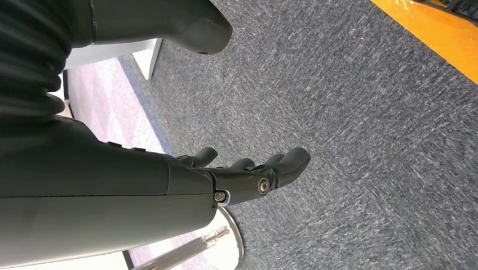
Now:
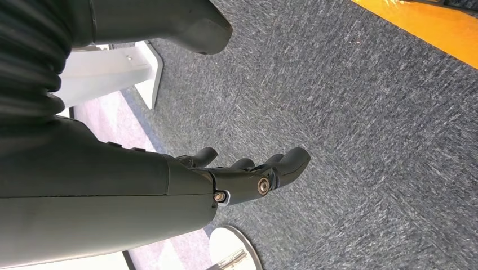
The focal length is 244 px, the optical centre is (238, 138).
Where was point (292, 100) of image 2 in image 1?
[290, 88]
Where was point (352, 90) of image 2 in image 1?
[349, 86]
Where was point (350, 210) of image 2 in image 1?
[332, 201]
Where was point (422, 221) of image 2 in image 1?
[396, 218]
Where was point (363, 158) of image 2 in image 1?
[351, 154]
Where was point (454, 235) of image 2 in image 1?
[423, 233]
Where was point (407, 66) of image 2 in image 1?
[406, 68]
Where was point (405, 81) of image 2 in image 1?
[401, 84]
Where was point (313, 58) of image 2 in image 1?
[316, 48]
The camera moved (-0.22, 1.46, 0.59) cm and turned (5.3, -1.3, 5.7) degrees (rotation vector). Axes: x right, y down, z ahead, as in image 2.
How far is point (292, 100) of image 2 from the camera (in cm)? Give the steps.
Same point in image 1: (290, 88)
Lens distortion: small
With the camera's turn undone = (290, 88) rotated by (-5.3, 1.3, -5.7) degrees = (291, 106)
Shift in y = 106 - 100 = 6 px, too small to triangulate
Depth by eye ≈ 62.8 cm
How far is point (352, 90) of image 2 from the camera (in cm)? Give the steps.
Same point in image 1: (349, 86)
Lens distortion: small
With the camera's turn undone = (349, 86) rotated by (-5.3, 1.3, -5.7) degrees = (349, 98)
Shift in y = 98 - 90 = 8 px, too small to triangulate
Depth by eye ≈ 51.6 cm
